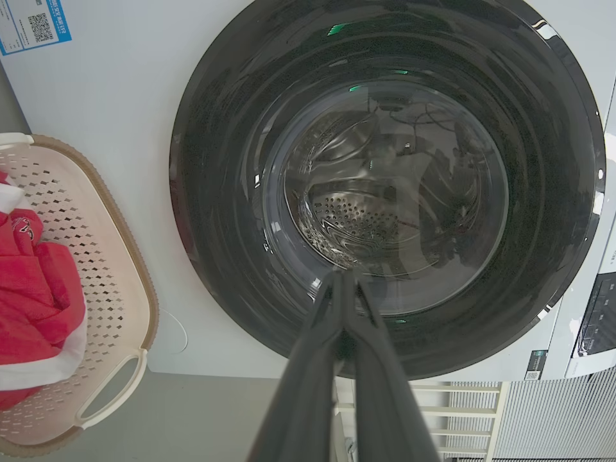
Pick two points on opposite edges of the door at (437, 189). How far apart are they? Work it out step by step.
Actual span ≈ 44.7 cm
Edge pixels: (171, 189), (604, 189)
Apparent span = 604 - 171 = 433 px
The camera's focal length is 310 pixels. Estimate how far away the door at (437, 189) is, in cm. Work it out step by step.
Distance from the camera = focal length · actual span / apparent span = 310 · 44.7 / 433 = 32.0 cm
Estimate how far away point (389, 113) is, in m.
0.347
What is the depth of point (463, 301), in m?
0.389
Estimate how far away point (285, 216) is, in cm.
41.6
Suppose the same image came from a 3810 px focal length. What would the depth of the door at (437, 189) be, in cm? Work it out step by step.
Distance from the camera = focal length · actual span / apparent span = 3810 · 44.7 / 433 = 393.3 cm
